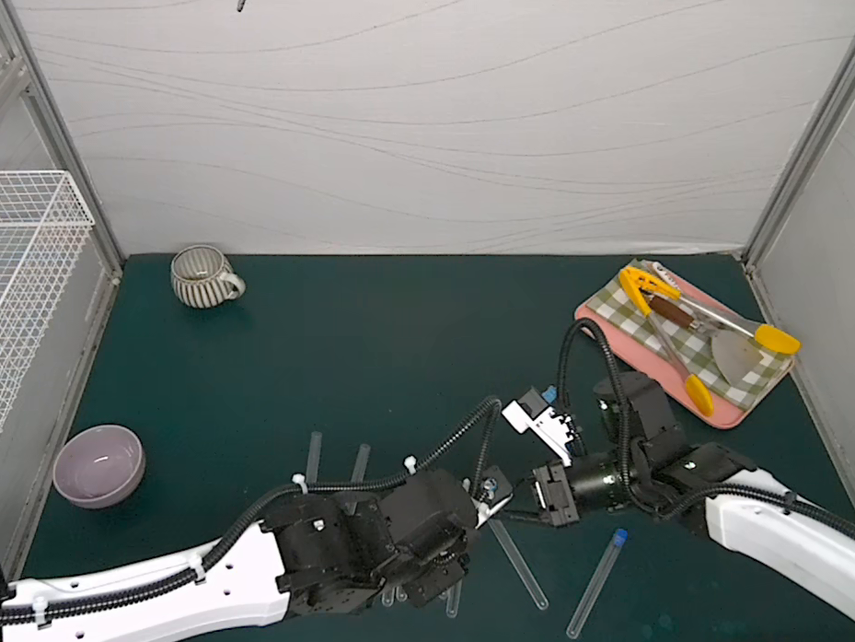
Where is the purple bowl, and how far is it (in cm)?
(102, 466), 93.8 cm
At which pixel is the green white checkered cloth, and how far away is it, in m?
(719, 354), 1.076 m
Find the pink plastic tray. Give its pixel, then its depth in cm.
(706, 295), 117.2 cm
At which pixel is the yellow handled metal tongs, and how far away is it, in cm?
(644, 287), 116.4 cm
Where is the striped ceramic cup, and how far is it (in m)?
(201, 273), 1.196 m
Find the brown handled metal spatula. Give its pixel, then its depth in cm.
(736, 356), 108.9 cm
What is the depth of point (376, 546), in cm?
54.2
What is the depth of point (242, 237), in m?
1.224
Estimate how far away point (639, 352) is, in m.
1.105
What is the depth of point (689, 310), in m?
1.147
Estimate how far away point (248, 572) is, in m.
0.482
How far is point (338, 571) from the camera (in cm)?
50.1
